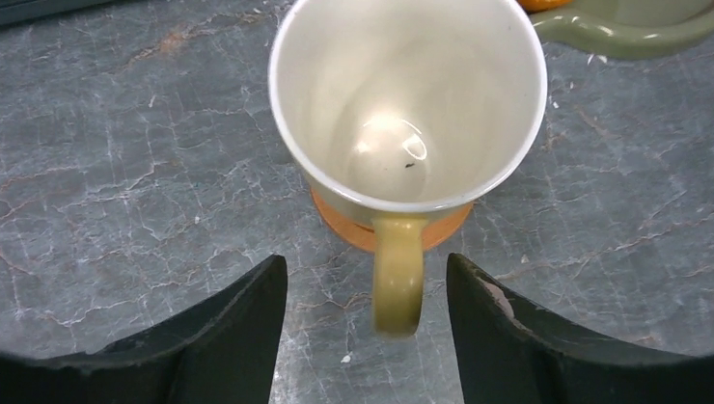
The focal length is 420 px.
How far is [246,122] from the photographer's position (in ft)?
0.76

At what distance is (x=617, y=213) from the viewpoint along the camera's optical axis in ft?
0.72

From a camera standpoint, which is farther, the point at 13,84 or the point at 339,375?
the point at 13,84

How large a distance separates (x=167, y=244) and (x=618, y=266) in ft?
0.78

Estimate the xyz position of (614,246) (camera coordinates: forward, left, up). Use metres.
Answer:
(0.217, -0.138, -0.024)

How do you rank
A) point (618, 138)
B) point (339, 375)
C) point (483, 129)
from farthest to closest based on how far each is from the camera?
point (618, 138)
point (339, 375)
point (483, 129)

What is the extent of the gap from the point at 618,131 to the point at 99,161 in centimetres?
28.6

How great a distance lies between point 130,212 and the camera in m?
0.22

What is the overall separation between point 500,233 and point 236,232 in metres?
0.14

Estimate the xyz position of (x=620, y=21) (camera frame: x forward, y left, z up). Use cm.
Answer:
(23.5, -15.1, 10.3)

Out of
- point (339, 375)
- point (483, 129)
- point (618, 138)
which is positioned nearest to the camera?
point (483, 129)

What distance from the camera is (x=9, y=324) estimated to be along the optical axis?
21.4 centimetres

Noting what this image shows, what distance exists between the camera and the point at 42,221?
223 mm

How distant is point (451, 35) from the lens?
137mm

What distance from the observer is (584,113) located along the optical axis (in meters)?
0.23

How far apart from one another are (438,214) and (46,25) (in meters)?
0.26

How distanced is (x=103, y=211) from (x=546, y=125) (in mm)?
245

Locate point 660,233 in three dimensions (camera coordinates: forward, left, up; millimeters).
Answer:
(218, -164, -17)

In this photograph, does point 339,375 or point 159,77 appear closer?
point 339,375

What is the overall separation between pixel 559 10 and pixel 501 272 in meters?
0.15

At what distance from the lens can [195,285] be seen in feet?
0.71

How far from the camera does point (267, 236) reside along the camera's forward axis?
0.22 m
